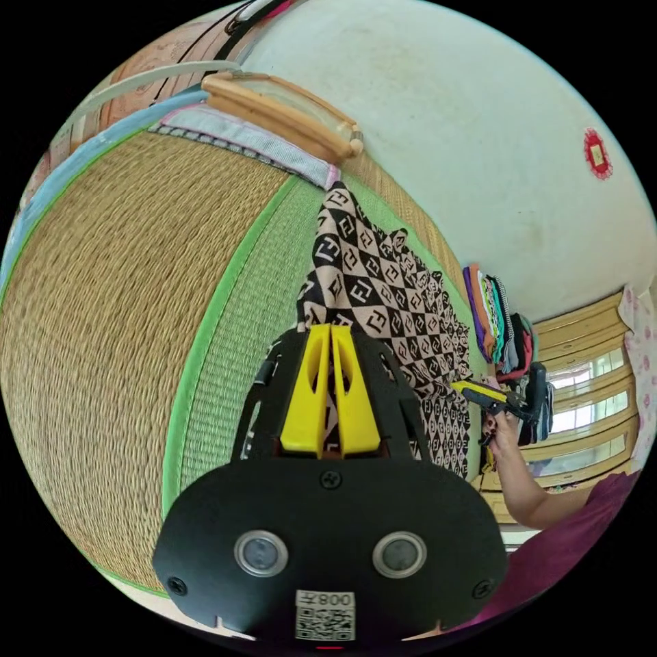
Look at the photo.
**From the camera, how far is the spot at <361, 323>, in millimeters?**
221 mm, roughly.

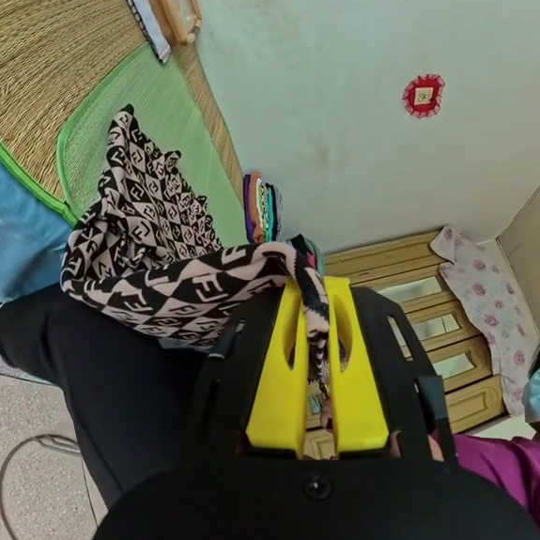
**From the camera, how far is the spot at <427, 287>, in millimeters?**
2227 mm, roughly.

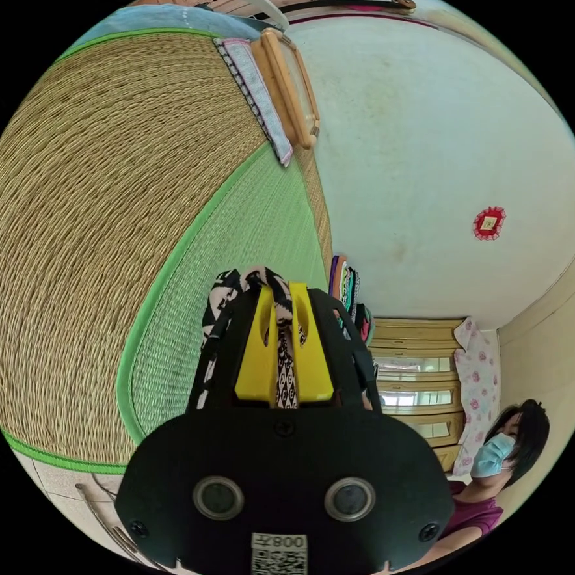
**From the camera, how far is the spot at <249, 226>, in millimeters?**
328 mm, roughly.

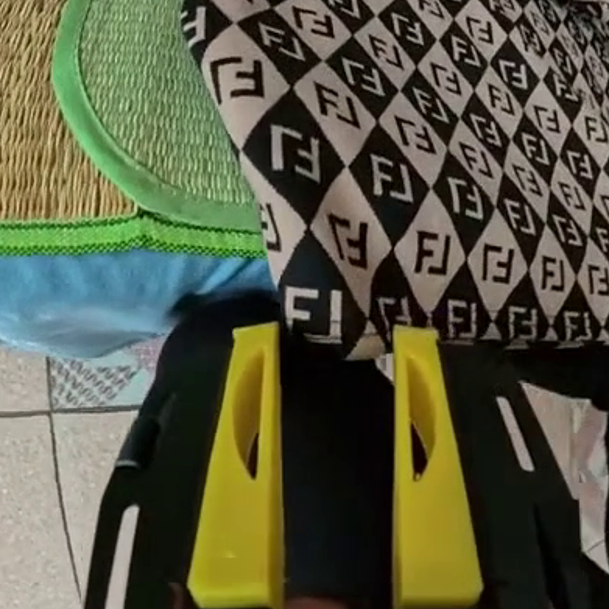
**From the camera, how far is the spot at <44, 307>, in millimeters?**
231 mm, roughly.

